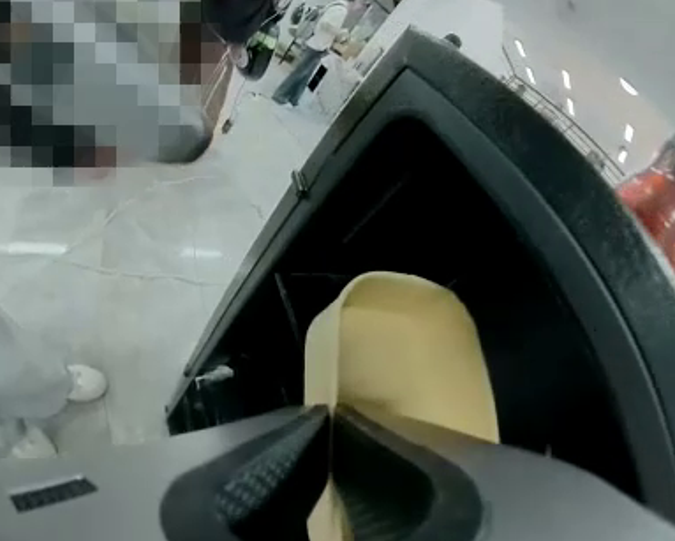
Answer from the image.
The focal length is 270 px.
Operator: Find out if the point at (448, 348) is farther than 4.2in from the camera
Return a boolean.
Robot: True
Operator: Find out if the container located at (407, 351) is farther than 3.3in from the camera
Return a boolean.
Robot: True
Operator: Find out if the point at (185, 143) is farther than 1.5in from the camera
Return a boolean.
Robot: True
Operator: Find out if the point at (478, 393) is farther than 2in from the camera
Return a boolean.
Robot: True
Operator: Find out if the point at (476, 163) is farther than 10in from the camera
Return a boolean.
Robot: False
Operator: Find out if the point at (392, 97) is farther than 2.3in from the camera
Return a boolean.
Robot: True
